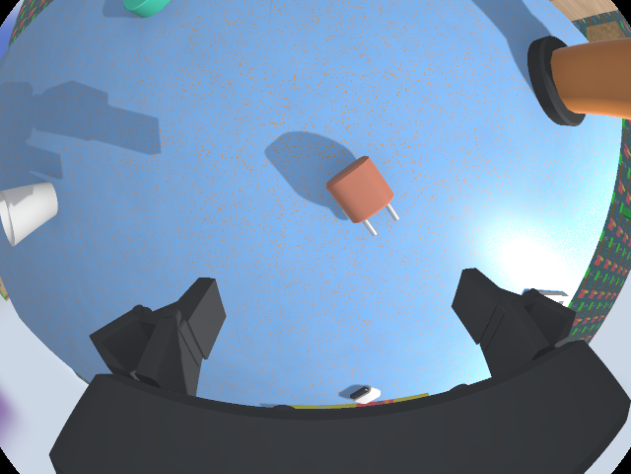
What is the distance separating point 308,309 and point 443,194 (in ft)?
0.492

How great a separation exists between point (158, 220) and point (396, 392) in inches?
13.74

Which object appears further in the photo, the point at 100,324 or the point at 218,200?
the point at 100,324

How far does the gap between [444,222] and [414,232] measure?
0.027m

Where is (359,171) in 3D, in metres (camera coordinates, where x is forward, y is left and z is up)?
(0.135, -0.026, 0.039)

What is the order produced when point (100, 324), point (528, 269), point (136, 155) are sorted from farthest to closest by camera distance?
point (100, 324) > point (528, 269) > point (136, 155)

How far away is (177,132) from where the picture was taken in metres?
0.149

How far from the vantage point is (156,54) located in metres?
0.121

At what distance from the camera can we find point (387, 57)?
0.125 m

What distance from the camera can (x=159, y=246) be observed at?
0.188 m

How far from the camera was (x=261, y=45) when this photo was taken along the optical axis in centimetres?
12.4

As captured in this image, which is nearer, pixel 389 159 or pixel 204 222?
pixel 389 159

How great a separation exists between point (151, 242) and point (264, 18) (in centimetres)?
21.4

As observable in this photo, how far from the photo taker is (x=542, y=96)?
0.358 feet

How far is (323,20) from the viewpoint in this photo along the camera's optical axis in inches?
4.54

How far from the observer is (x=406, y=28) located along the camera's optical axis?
11.3 cm

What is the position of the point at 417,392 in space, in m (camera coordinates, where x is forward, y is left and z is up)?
(0.263, -0.145, -0.221)
